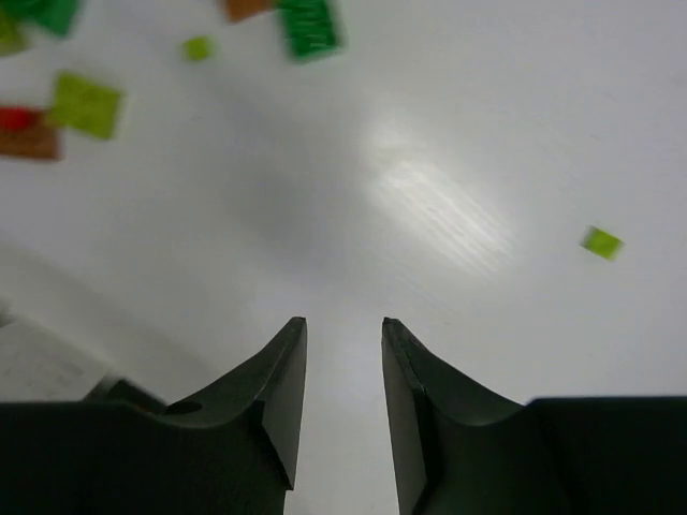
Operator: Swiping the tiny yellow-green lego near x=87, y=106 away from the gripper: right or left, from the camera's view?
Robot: left
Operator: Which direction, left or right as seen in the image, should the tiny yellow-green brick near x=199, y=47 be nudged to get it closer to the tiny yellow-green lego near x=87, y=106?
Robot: left
